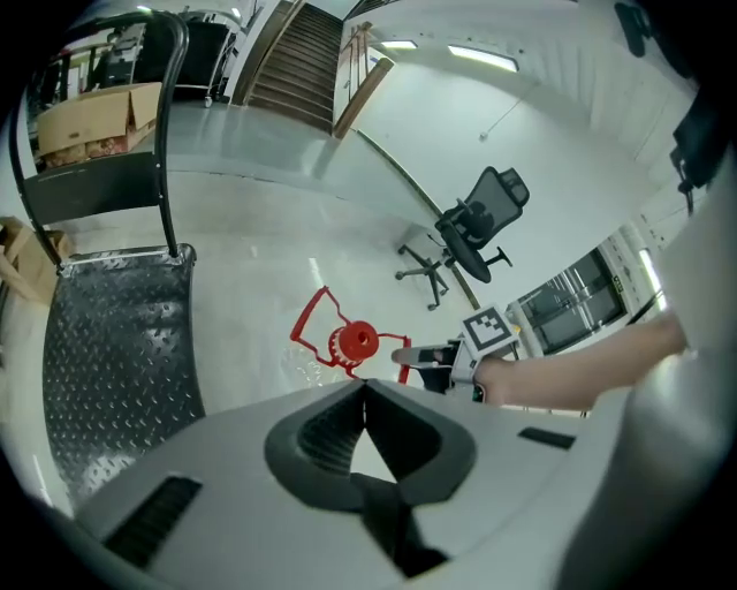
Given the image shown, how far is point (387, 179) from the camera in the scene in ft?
6.094

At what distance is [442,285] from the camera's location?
5.169 ft

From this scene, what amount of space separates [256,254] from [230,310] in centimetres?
32.8

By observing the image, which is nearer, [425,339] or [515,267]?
[425,339]

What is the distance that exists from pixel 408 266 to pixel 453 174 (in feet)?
5.738

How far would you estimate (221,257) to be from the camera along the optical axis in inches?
26.39

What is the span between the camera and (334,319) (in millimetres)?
881

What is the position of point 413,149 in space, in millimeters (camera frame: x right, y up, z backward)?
(842, 2480, -2392)

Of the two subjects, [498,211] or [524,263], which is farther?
[524,263]

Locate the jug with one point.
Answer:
(357,340)

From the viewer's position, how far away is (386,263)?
1.371 m

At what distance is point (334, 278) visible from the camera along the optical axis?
1006 mm

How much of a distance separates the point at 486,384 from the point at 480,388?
0.013m

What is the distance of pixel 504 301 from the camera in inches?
68.36

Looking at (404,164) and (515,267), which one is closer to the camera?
(515,267)

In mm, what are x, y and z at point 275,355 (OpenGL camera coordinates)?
(-357, -245, -635)

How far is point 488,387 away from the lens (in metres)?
0.196

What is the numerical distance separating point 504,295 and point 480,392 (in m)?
2.134
